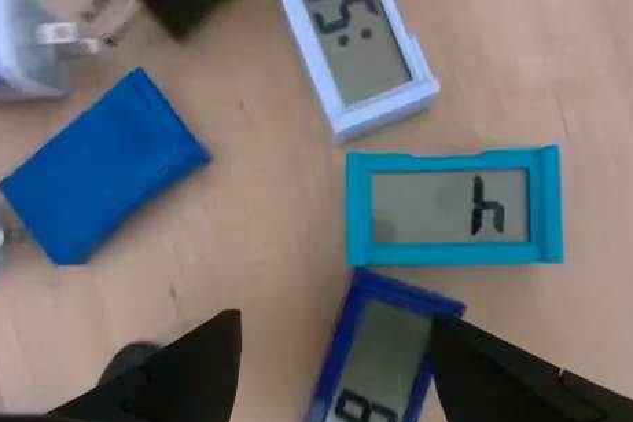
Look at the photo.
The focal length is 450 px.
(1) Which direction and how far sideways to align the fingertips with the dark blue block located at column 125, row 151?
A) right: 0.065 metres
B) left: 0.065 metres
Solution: B
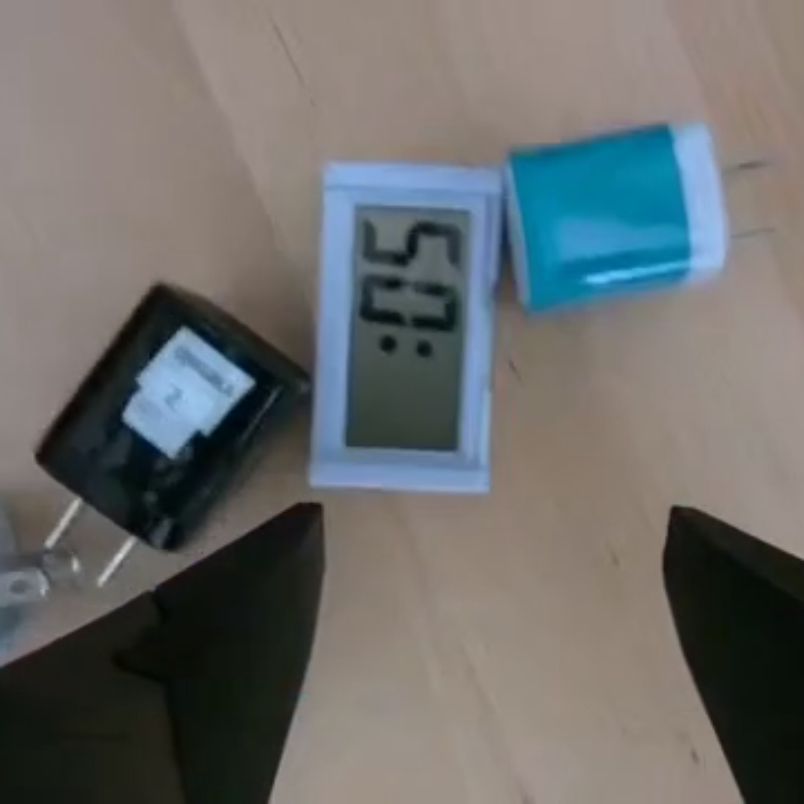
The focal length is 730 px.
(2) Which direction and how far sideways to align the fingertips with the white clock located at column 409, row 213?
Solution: left: 0.013 metres
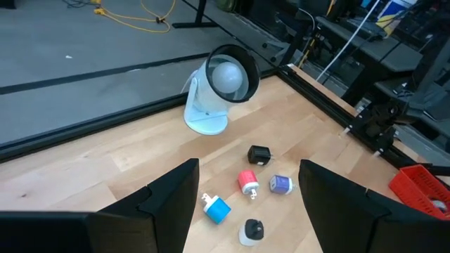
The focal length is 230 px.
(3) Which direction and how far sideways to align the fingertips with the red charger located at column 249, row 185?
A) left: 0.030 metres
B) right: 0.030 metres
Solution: B
